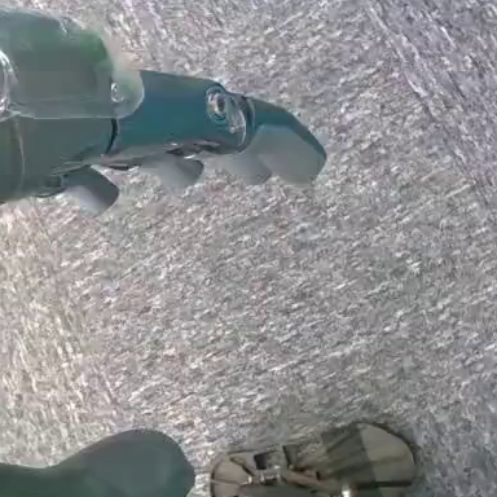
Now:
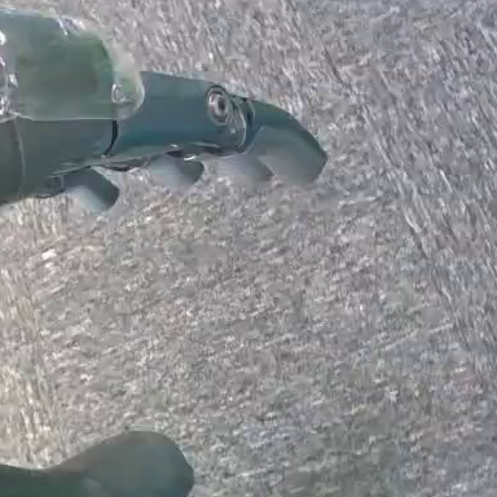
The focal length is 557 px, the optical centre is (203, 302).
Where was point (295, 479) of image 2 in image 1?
[327, 365]
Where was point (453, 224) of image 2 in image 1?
[460, 81]
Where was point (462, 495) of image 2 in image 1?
[496, 354]
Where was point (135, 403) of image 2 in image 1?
[161, 316]
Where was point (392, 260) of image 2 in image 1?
[401, 130]
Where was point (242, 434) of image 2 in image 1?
[269, 329]
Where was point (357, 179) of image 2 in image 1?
[356, 54]
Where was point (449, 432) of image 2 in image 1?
[477, 295]
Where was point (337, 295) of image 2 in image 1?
[347, 176]
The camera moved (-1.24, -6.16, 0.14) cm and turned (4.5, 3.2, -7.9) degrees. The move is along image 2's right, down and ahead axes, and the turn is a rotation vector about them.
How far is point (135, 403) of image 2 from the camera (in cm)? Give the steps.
Match in image 1: (161, 316)
Lens distortion: small
With the camera's turn undone = (161, 316) rotated by (-4.5, -3.2, 7.9) degrees = (125, 352)
Disparity in y = 352 - 403 = -51 px
Pixels from centre = 352 - 302 = 50 px
Depth = (focal length × move down - pixels from centre × move ahead) / disparity = (557 × (-6.16) - 50 × 0.14) / (-51) = (-3431.12 - 7) / (-51) = -3438.12 / (-51) = 67.4 cm
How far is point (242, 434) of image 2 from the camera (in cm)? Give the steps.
Match in image 1: (269, 329)
Lens distortion: small
With the camera's turn undone = (269, 329) rotated by (-4.5, -3.2, 7.9) degrees = (231, 379)
Disparity in y = 379 - 434 = -55 px
Pixels from centre = 379 - 302 = 77 px
Depth = (focal length × move down - pixels from centre × move ahead) / disparity = (557 × (-6.16) - 77 × 0.14) / (-55) = (-3431.12 - 10.78) / (-55) = -3441.9 / (-55) = 62.6 cm
